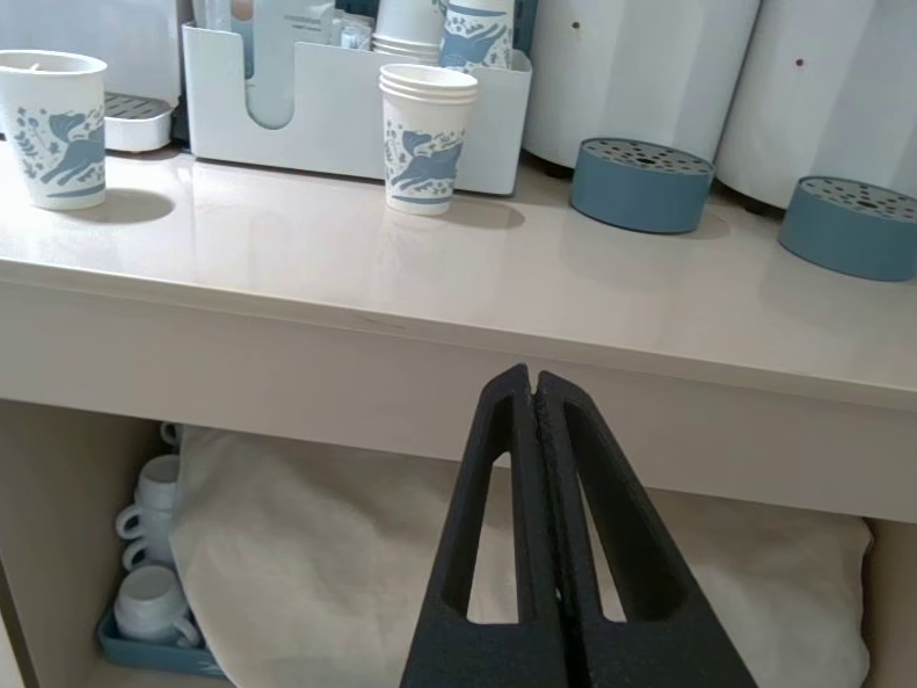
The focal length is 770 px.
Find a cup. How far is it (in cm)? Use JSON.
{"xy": [46, 85], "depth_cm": 47.2}
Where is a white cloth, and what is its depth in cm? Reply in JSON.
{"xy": [310, 518], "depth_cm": 75.7}
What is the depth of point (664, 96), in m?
0.695
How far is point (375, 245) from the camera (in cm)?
54.2
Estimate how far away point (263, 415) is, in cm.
50.5
